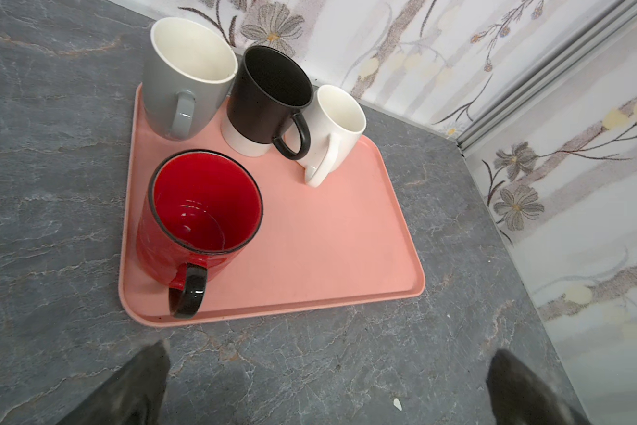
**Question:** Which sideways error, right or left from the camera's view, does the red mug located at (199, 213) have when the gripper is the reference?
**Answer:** left

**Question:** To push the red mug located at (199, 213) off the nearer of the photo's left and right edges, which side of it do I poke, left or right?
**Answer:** right

